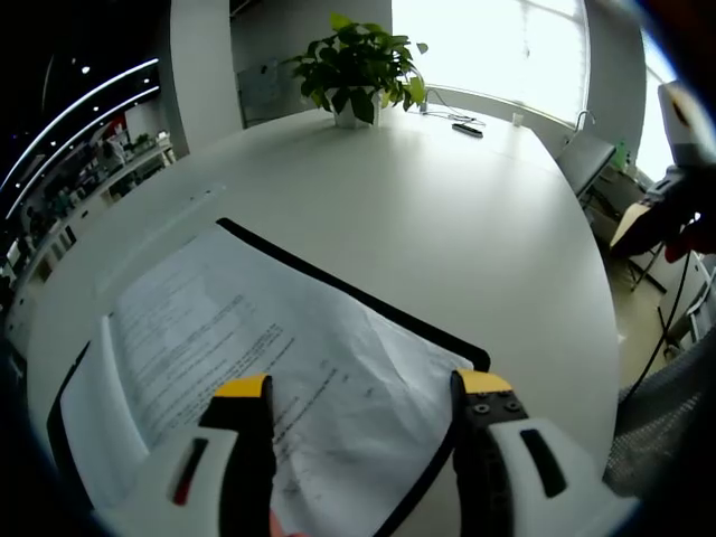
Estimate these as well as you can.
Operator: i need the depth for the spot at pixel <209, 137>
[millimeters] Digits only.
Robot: 1901
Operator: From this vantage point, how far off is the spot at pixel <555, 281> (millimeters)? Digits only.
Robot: 173
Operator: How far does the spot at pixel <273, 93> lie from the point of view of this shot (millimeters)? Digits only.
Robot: 2206
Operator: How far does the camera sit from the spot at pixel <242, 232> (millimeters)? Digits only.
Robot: 238
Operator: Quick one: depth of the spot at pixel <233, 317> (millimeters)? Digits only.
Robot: 152
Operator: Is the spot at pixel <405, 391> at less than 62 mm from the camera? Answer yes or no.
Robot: No
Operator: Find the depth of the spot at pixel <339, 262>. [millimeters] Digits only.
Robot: 200
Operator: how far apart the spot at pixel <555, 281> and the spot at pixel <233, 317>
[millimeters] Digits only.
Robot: 287
